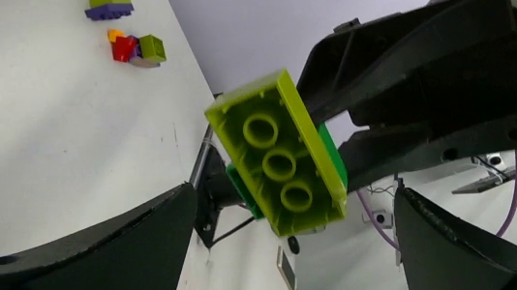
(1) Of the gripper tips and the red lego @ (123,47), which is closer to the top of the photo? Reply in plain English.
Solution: The red lego @ (123,47) is nearer the top of the photo than the gripper tips.
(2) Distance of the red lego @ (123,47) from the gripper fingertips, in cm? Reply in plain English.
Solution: 44 cm, roughly.
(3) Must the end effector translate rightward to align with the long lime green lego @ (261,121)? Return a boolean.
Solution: False
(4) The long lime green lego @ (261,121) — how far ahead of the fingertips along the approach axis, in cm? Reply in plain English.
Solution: 2 cm forward.
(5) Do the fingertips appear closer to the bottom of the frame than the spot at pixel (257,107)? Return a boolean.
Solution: True.
